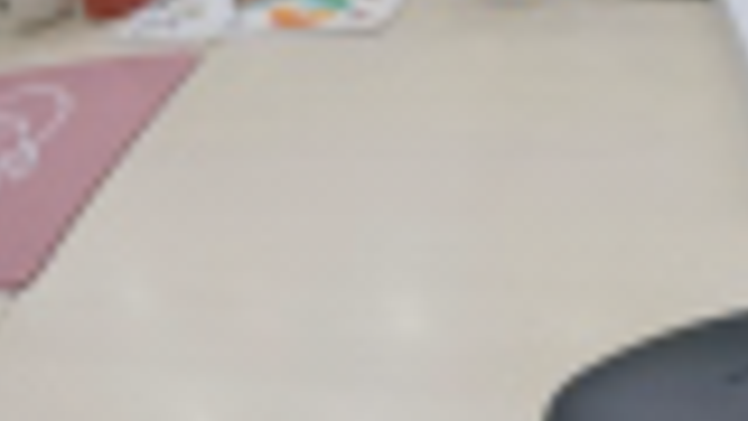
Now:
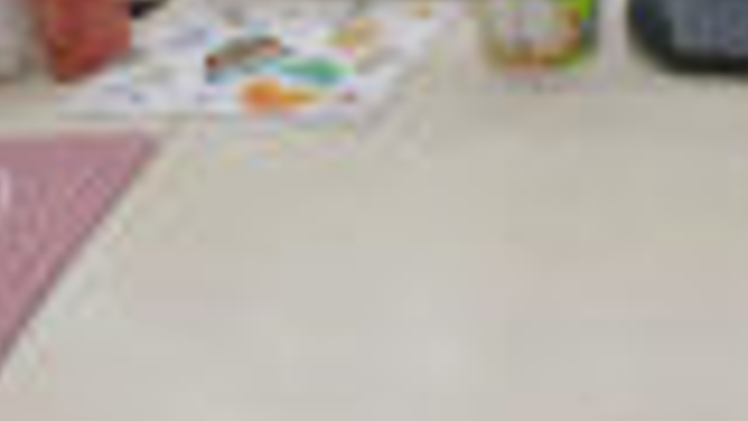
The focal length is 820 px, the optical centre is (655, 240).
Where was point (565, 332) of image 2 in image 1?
[541, 155]
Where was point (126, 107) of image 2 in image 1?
[165, 34]
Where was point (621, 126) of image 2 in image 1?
[581, 27]
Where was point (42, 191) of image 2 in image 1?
[99, 97]
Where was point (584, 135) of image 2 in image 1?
[552, 34]
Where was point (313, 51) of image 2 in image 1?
out of view
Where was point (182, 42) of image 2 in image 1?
out of view
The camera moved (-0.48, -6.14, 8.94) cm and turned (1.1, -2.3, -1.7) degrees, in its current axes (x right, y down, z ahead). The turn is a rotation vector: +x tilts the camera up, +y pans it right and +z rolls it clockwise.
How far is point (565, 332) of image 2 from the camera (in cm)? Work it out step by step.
Match in image 1: (541, 155)
Lens distortion: small
Corrected for the turn = (541, 155) rotated by (-1.1, 2.3, 1.7) degrees = (577, 168)
Shift in y = 168 - 332 = -164 px
Pixels from centre = 168 - 240 = -72 px
Depth = (focal length * move down - pixels from centre * move ahead) / shift = (820 * (-6.14) - (-72) * 8.94) / (-164) = (-5034.8 - (-643.68)) / (-164) = -4391.12 / (-164) = 26.8 cm
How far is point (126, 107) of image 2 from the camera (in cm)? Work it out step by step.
Match in image 1: (165, 34)
Lens distortion: too large to triangulate
Estimated depth ≈ 38.0 cm
